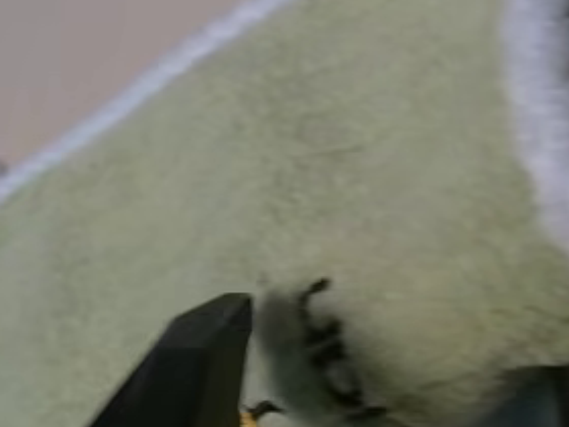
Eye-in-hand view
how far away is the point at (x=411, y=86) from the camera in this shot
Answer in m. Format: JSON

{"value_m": 0.134}

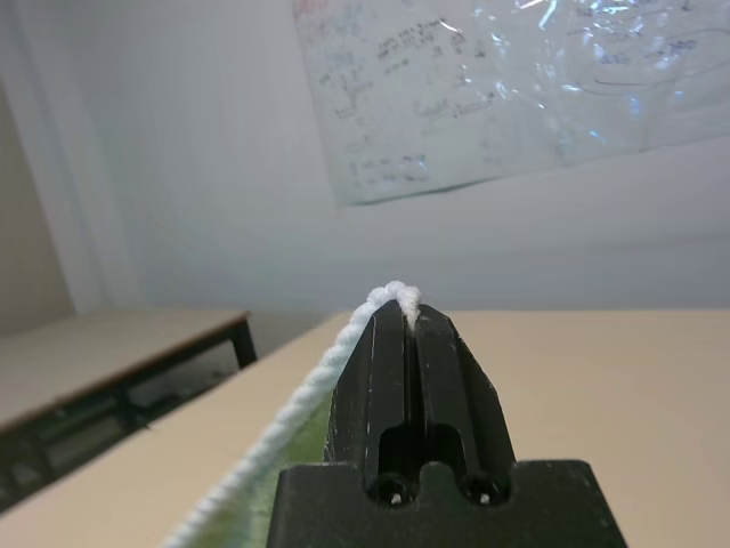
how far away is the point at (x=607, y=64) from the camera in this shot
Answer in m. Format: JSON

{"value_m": 1.052}

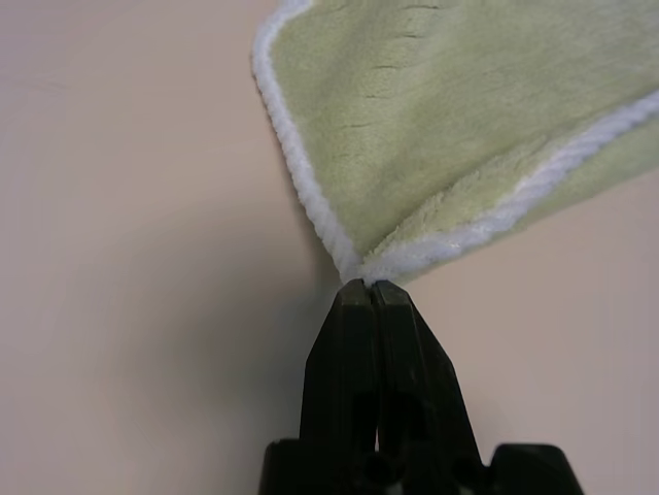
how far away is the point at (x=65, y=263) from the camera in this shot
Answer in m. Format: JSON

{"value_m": 0.186}

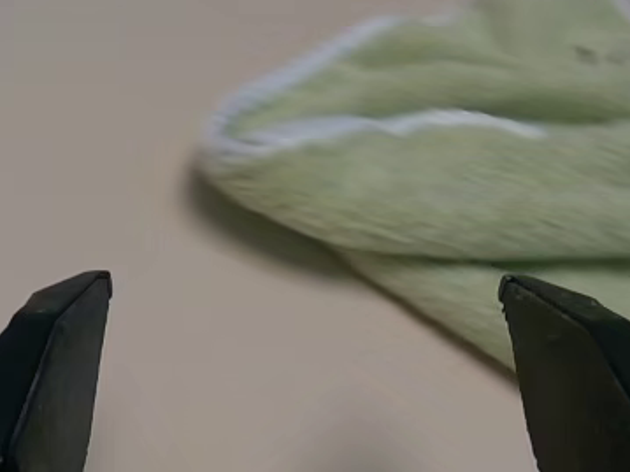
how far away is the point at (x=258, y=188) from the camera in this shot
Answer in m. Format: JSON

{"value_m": 0.212}

